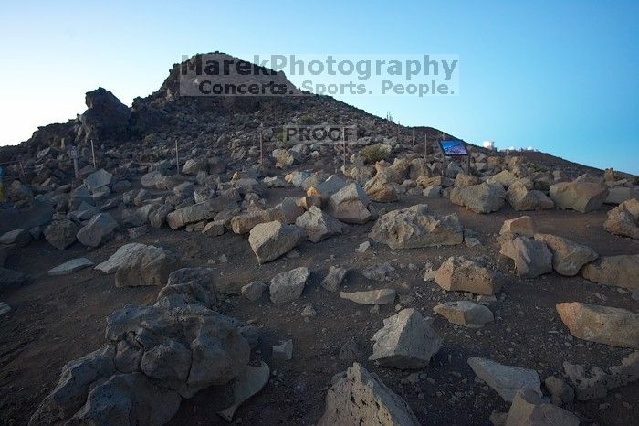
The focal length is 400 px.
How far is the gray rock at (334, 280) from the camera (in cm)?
454.3
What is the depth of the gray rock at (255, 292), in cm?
455.9
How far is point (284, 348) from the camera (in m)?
3.424
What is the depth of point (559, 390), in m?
2.896
